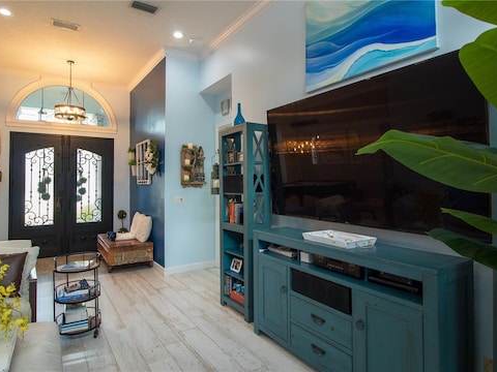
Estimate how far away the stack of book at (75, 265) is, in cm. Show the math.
Edge pixels: (57, 267), (94, 264)
True size ≈ 33.9 cm
Size in pixels = √((94 − 57)² + (267 − 264)²) = 37 px
Focal length ≈ 310 px
Distance = focal length × true size / size in pixels = 310 × 33.9 / 37 = 284.0 cm
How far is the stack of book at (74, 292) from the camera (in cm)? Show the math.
Edge pixels: (55, 296), (98, 286)
True size ≈ 38.5 cm
Size in pixels = √((98 − 55)² + (296 − 286)²) = 44 px
Distance = focal length × true size / size in pixels = 310 × 38.5 / 44 = 271.2 cm
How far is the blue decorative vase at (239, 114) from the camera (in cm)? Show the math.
Edge pixels: (237, 102), (242, 123)
True size ≈ 23.2 cm
Size in pixels = √((242 − 237)² + (123 − 102)²) = 22 px
Distance = focal length × true size / size in pixels = 310 × 23.2 / 22 = 326.9 cm
